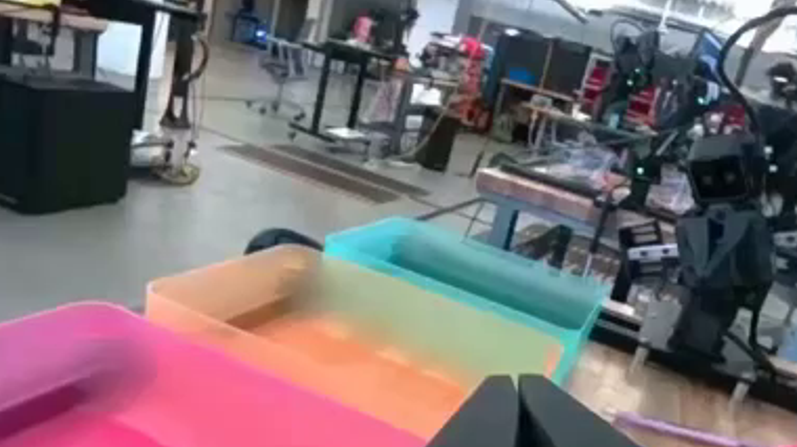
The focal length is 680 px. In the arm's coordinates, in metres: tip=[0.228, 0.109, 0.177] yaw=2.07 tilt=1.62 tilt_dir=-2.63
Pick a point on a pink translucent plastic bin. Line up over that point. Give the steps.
Pink translucent plastic bin: at (66, 424)
Going straight down, the gripper lands: below the picture
Gap right in the picture ≈ -0.199 m
Gap up in the picture ≈ 0.243 m
Picture right, in the arm's axes = (cos(yaw), sin(yaw)) = (cos(2.07), sin(2.07)) = (-0.479, 0.878)
Picture up, in the arm's axes = (-sin(yaw), cos(yaw)) = (-0.878, -0.479)
Move = gap right × picture right + gap up × picture up = -0.199 × (-0.479, 0.878) + 0.243 × (-0.878, -0.479) = (-0.118, -0.291) m
Goal = tip + move = (0.228, 0.109) + (-0.118, -0.291) = (0.110, -0.182) m
Length of the move = √((-0.118)² + (-0.291)²) = 0.314 m
Lined up already (within 0.02 m)? 0.314 ≥ 0.02, so no
